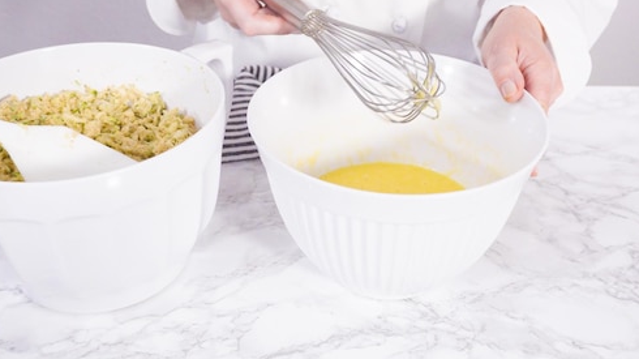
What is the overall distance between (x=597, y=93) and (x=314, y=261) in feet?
1.71

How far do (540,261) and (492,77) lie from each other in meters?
0.17

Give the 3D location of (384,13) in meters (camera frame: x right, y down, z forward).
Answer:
(0.08, -0.20, 0.92)

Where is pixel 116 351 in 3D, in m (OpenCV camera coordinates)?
(-0.16, 0.13, 0.59)

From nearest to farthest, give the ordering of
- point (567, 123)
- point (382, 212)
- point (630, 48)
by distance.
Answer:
point (382, 212) → point (567, 123) → point (630, 48)

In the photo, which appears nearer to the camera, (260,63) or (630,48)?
(260,63)

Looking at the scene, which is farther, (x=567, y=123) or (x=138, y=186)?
(x=567, y=123)

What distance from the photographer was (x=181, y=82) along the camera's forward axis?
2.26 feet

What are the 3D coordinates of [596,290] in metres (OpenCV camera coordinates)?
(0.24, 0.10, 0.65)

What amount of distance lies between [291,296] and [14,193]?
0.24 m

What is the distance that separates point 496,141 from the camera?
0.69 meters

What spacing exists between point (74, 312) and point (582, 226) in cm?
47

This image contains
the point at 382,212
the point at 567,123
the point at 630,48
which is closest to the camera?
the point at 382,212

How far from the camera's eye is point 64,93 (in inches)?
27.4

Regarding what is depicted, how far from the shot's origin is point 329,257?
1.99ft

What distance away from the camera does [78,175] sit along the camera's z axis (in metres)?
0.61

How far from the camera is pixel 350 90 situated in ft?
2.41

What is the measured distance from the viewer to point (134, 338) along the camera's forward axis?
0.61 m

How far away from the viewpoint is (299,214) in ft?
1.93

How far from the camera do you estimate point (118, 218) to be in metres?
0.55

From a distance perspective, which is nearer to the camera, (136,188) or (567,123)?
(136,188)

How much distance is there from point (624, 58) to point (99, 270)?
1599mm

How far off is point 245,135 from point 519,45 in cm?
30
